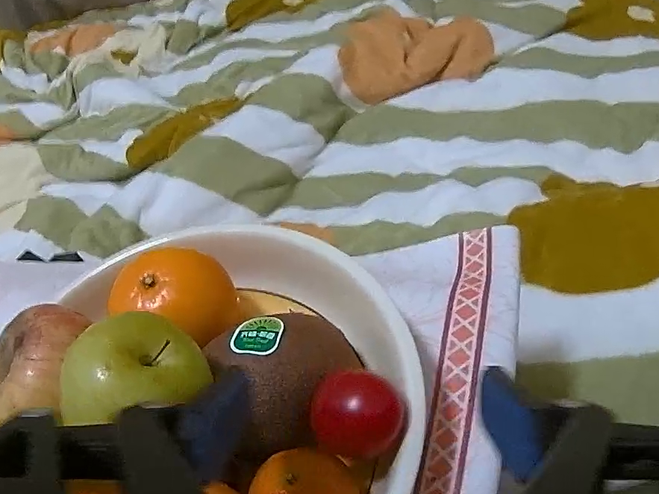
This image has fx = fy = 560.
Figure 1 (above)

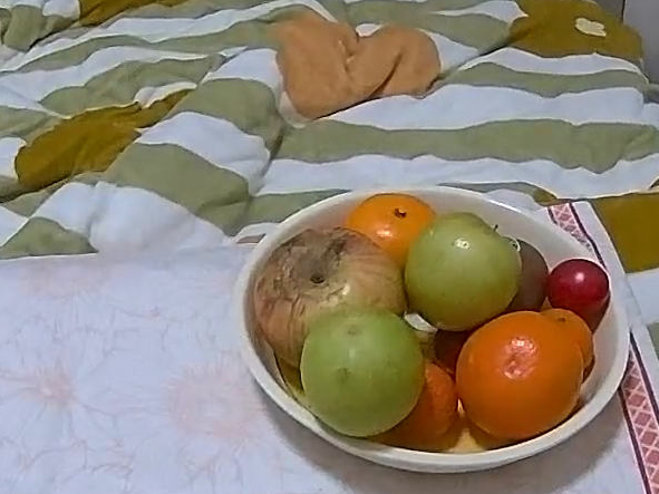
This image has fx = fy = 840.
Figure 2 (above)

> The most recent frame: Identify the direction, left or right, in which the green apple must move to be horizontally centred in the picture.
left
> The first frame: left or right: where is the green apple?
left
